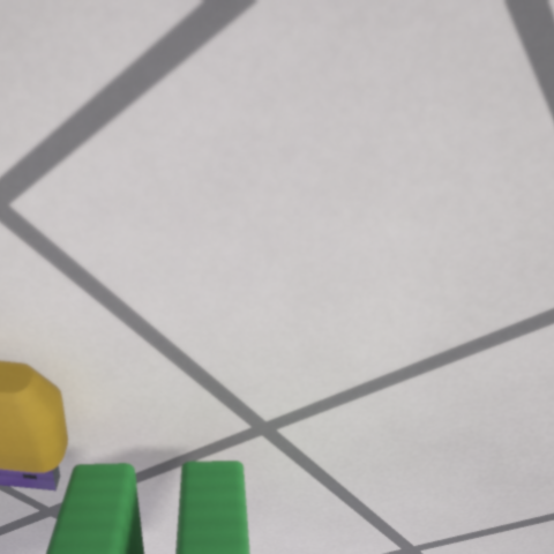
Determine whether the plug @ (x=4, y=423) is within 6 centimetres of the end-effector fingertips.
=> Yes.
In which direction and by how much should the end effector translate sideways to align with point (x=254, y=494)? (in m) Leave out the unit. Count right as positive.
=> +0.016
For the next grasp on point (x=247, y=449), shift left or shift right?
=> right
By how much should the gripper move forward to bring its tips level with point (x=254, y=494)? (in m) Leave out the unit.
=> 0.011
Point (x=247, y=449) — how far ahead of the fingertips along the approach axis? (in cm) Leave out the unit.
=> 0.7
